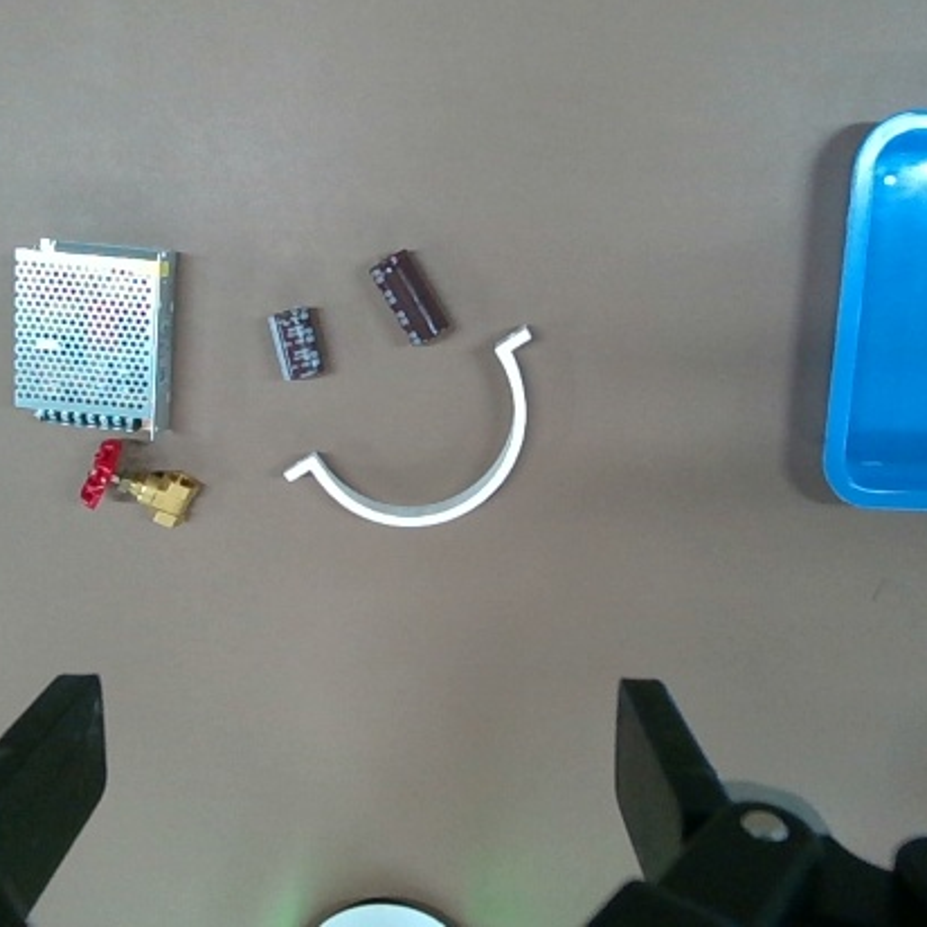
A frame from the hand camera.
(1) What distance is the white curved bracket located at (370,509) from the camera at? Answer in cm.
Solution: 62.1
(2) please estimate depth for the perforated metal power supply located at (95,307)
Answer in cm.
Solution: 58.7
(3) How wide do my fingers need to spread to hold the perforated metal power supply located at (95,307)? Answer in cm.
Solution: 10.6
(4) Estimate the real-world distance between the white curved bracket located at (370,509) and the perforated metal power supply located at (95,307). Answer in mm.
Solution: 234
